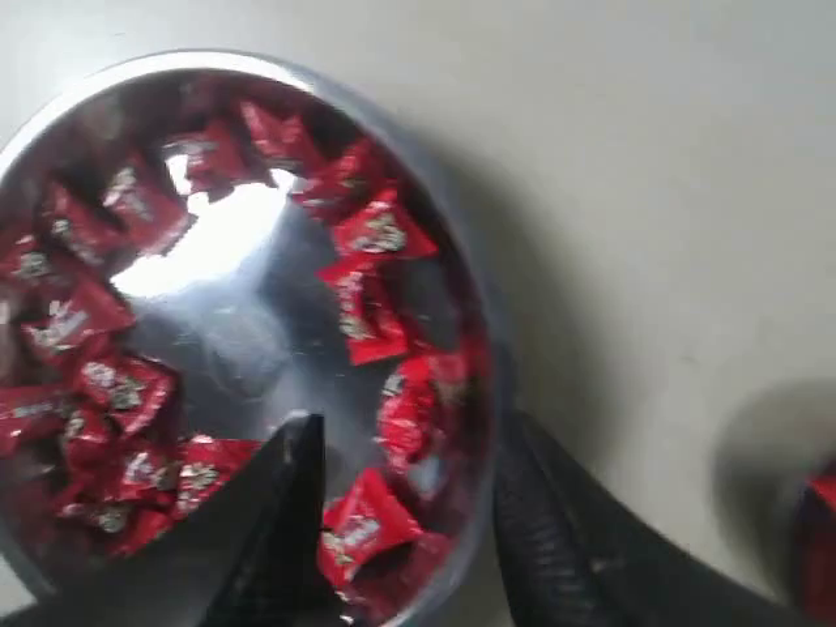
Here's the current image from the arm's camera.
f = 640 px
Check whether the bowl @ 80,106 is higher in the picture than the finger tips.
Yes.
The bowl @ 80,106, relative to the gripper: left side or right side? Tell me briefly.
Looks like left.
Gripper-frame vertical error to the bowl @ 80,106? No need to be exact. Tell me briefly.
Estimate: 50 mm up.
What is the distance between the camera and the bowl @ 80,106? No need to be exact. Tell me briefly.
247 mm from the camera.
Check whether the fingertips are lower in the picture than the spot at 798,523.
No.
